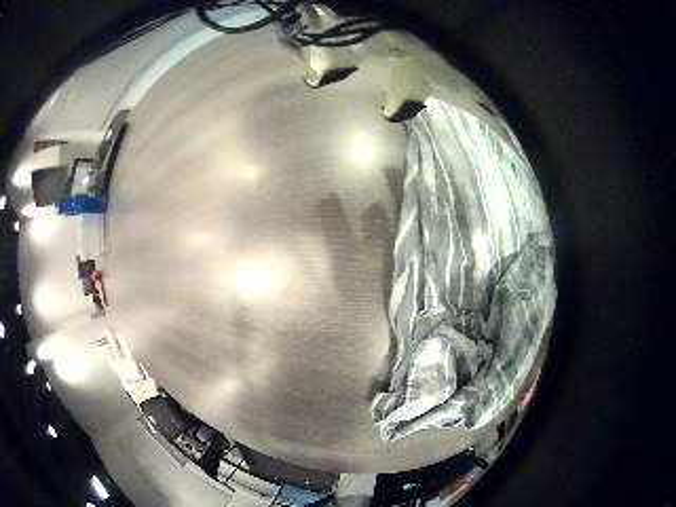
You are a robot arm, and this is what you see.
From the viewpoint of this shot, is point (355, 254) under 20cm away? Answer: Yes
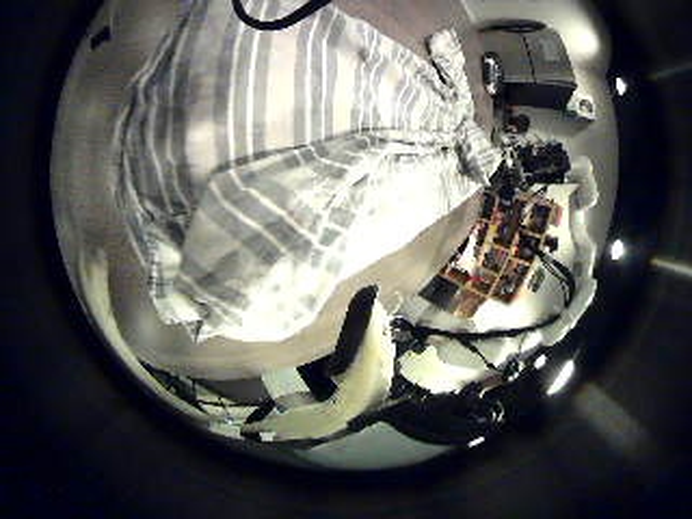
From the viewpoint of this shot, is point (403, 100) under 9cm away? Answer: No
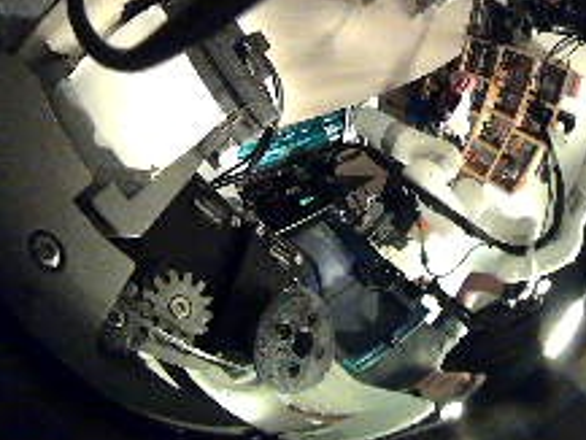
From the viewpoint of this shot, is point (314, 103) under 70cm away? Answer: Yes
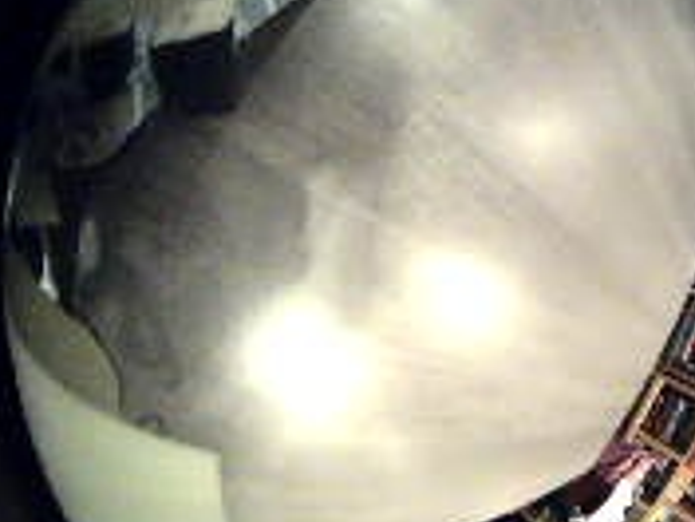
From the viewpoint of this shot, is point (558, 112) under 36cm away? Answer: Yes
